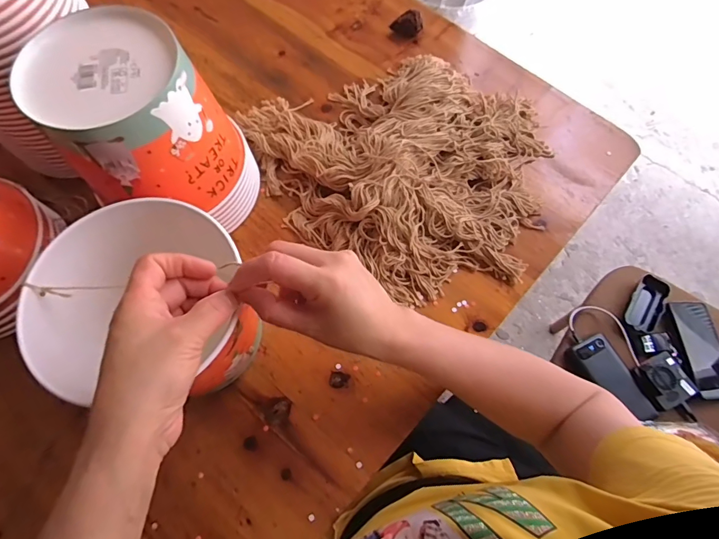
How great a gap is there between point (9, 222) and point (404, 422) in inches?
16.60

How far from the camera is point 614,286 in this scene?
75.9 centimetres

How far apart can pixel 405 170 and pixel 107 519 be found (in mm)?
384

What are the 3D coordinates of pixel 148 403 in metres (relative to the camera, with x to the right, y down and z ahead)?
(-0.115, 0.073, 0.238)

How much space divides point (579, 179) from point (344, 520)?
1.641 ft

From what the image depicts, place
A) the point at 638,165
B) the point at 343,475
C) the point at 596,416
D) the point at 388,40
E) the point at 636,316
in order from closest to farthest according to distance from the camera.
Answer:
1. the point at 596,416
2. the point at 343,475
3. the point at 388,40
4. the point at 636,316
5. the point at 638,165

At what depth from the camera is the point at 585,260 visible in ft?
3.927

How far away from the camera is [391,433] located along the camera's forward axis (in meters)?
0.408

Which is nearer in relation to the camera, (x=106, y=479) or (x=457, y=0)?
(x=106, y=479)

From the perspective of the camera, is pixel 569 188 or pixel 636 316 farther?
pixel 636 316

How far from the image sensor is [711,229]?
1.228 metres

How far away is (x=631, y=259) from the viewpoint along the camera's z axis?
3.929 ft

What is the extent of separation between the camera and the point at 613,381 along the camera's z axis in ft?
2.225

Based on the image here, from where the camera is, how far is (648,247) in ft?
3.969

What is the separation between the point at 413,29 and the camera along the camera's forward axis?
1.902 ft

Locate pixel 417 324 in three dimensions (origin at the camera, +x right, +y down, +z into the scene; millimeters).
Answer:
(49, 46, 353)

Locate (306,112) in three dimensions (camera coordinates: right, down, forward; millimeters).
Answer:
(-68, -205, 556)

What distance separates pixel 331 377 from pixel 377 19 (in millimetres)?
507

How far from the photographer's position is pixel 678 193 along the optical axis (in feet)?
4.147

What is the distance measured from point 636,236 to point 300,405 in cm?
122.4

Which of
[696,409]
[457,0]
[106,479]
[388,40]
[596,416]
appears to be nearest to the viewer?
[106,479]

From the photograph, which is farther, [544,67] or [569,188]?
[544,67]

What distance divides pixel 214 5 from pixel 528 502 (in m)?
0.727
